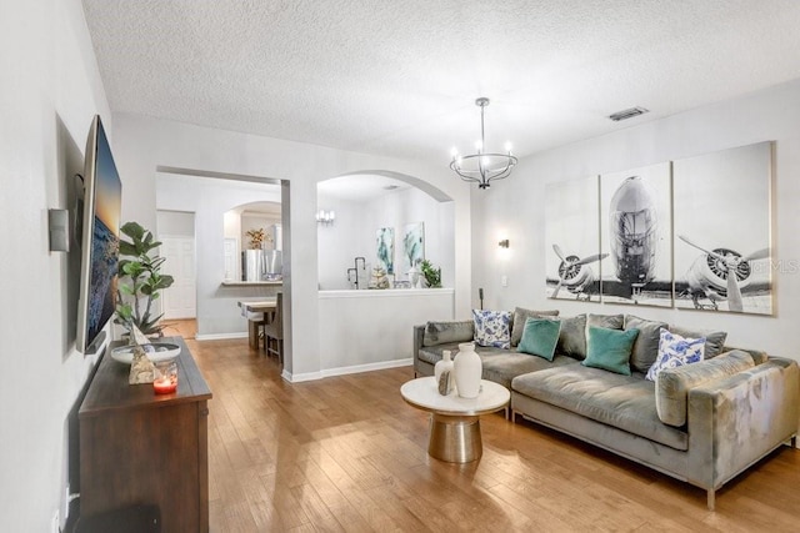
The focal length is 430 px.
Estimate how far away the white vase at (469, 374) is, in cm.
294.7
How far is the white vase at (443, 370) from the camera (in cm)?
303.5
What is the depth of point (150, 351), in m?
2.46
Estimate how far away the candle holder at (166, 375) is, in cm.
200.8
